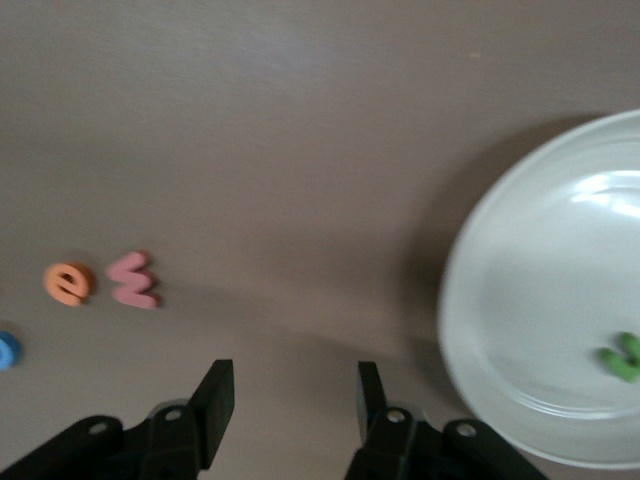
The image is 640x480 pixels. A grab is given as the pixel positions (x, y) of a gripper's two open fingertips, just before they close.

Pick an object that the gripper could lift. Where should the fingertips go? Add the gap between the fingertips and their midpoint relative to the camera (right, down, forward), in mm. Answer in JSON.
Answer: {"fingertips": [[134, 224], [142, 326]], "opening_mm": 66, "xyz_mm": [-113, 22, 236]}

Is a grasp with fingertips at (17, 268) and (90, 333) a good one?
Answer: No

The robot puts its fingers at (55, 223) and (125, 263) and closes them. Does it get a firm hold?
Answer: No

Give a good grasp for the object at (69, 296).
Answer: [[53, 247], [95, 315]]

